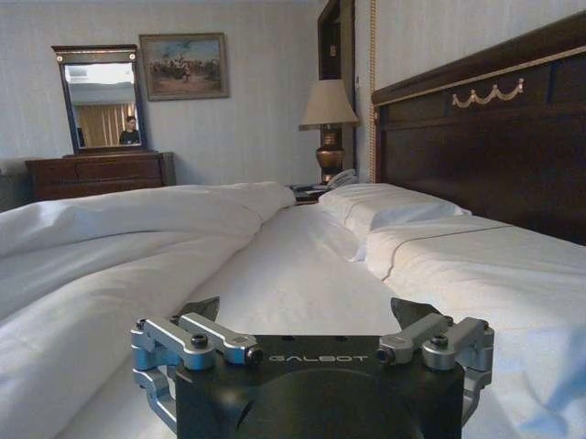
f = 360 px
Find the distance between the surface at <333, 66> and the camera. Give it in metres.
3.48 meters
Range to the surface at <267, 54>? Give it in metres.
3.55 meters
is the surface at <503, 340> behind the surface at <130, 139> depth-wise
No
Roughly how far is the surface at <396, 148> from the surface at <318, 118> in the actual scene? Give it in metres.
0.70 meters
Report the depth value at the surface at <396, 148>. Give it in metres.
1.87 meters
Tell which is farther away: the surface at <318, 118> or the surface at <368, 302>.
The surface at <318, 118>
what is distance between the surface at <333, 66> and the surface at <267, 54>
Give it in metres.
0.67 meters
